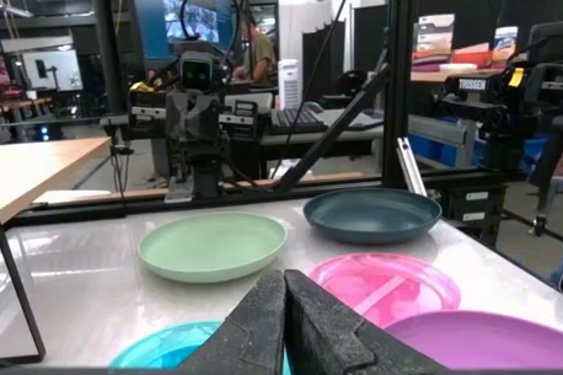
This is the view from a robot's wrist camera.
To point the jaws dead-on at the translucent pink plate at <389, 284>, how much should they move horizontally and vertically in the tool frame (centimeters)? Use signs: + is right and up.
14.6, -15.9

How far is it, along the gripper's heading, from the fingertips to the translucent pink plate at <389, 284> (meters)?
0.300

